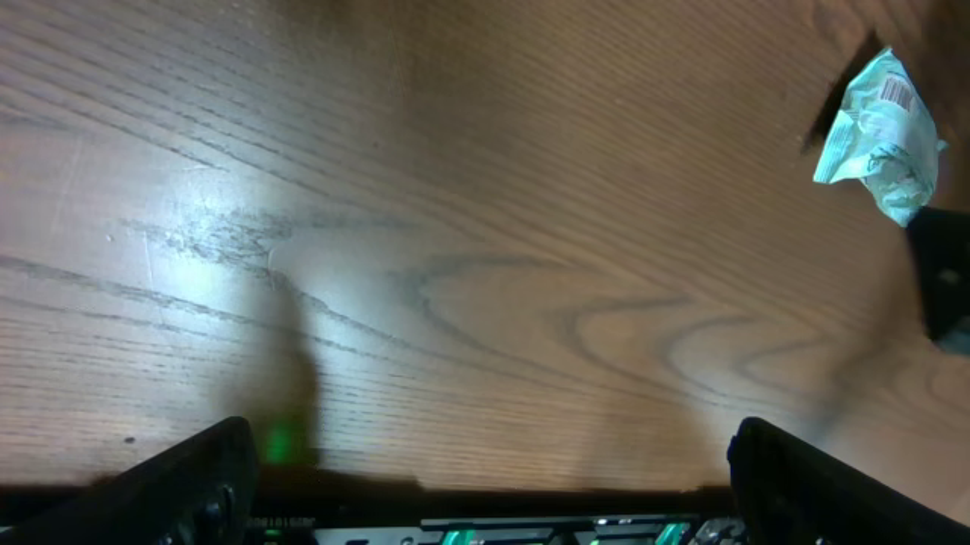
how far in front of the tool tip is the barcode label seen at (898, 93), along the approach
0.245 meters
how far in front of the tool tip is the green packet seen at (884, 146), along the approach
0.235 meters
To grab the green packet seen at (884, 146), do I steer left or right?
right
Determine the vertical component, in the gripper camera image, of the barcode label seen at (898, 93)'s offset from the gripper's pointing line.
up by 0.041 meters
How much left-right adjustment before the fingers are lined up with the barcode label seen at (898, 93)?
right by 0.249 meters
